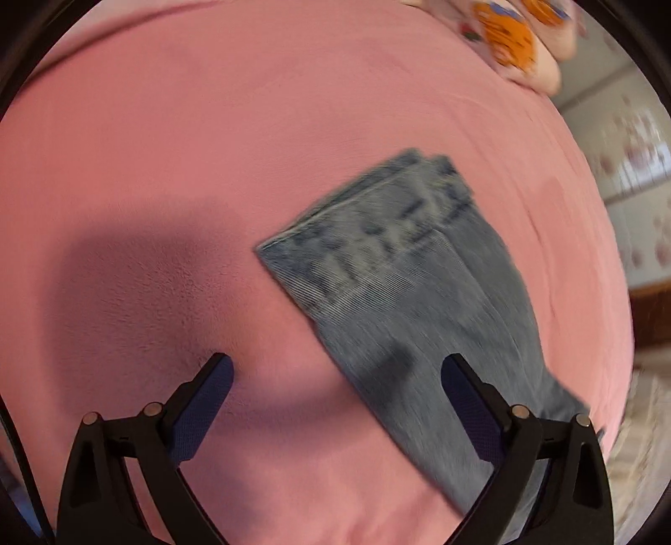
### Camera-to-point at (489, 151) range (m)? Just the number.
0.167

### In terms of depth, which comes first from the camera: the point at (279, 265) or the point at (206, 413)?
point at (206, 413)

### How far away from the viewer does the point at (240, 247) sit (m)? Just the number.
0.114

